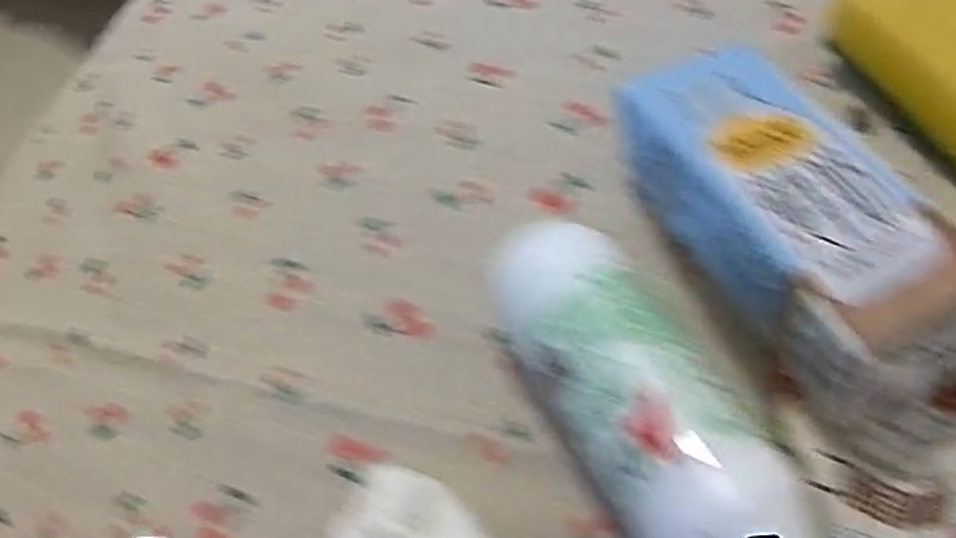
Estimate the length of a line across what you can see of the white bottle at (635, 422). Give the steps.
Real size ≈ 3.7 cm
Opposite edges: (578, 458), (716, 372)
Apparent size = sqrt((716 - 578)^2 + (458 - 372)^2) = 163 px
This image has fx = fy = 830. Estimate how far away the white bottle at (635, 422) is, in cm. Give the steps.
Depth = focal length * real size / apparent size = 830 * 3.7 / 163 = 18.8 cm
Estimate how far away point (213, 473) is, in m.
0.225
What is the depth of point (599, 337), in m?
0.188
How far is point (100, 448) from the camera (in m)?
0.236
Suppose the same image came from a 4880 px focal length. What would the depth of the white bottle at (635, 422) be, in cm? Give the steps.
Depth = focal length * real size / apparent size = 4880 * 3.7 / 163 = 110.8 cm
